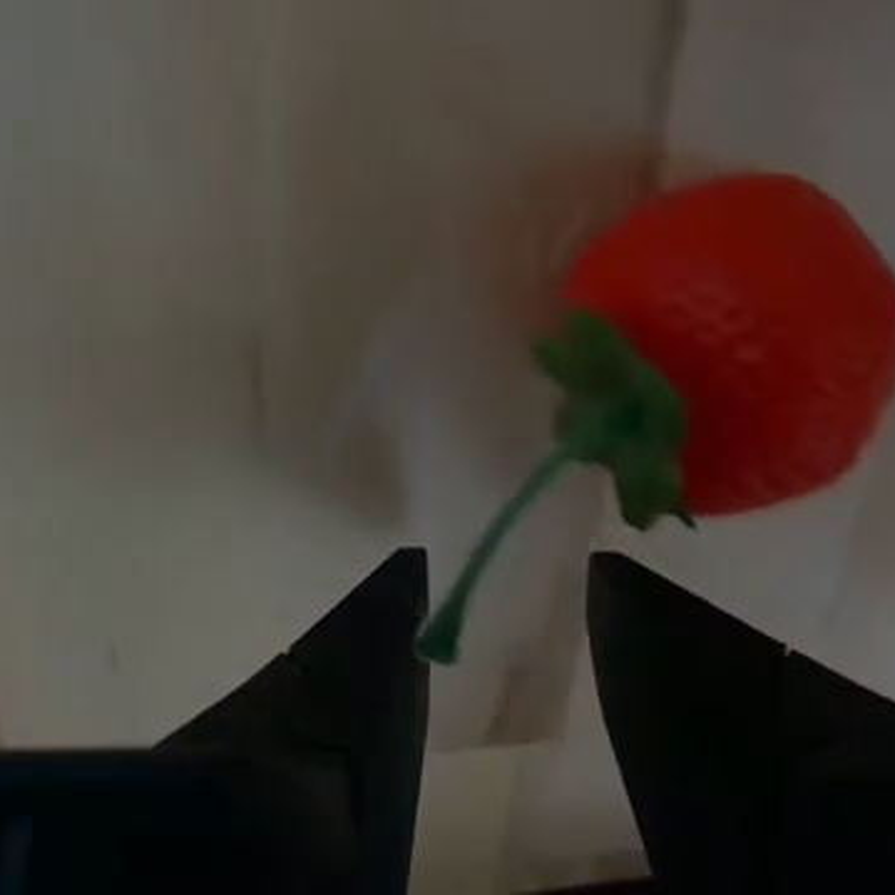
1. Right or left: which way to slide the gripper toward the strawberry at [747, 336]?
Confirmed: right.
